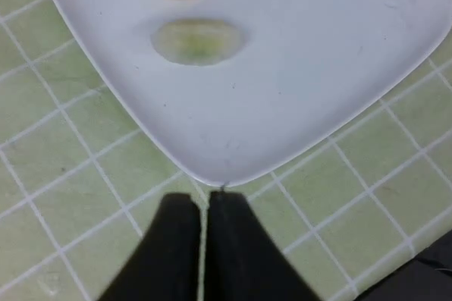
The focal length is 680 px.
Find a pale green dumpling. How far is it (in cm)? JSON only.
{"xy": [196, 42], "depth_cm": 46.1}
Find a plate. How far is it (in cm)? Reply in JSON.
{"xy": [347, 21], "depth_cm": 49.2}
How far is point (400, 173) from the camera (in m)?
0.47
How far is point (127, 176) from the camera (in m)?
0.45
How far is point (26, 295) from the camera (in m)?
0.42
